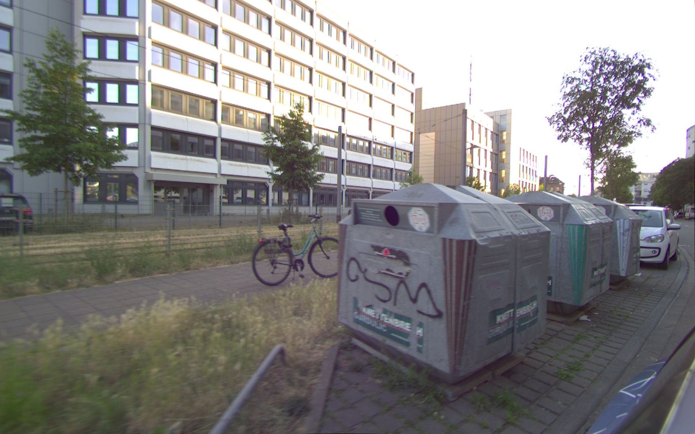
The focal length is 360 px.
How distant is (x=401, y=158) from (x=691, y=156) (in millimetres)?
46049

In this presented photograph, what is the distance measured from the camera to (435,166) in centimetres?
7459

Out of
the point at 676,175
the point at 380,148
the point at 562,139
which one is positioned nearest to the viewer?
the point at 562,139

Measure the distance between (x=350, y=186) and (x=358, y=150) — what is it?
5.06m

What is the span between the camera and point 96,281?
5824mm

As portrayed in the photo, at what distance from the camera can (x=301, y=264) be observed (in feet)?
19.7

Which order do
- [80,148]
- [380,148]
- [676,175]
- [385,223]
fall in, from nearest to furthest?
[385,223], [80,148], [380,148], [676,175]

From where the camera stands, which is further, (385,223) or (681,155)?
(681,155)

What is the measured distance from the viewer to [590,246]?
14.2 ft

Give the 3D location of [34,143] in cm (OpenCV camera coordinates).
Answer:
(-1335, -289, 1558)

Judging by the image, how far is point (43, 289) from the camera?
17.2 ft

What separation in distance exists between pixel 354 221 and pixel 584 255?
9.76 feet

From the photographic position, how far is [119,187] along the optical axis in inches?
1077

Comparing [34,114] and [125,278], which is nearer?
[125,278]

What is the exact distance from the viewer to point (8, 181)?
2645 centimetres

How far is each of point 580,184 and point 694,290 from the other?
58387 millimetres

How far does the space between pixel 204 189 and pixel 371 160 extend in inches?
983

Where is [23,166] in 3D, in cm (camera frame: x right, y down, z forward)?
(-1340, -186, 1509)

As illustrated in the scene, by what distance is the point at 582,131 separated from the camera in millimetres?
12174

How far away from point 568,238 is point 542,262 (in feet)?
1.43

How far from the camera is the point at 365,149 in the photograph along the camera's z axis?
163 ft

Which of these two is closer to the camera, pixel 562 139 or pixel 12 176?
pixel 562 139

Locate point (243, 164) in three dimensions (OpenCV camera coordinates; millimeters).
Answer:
(-9423, -4383, 33956)
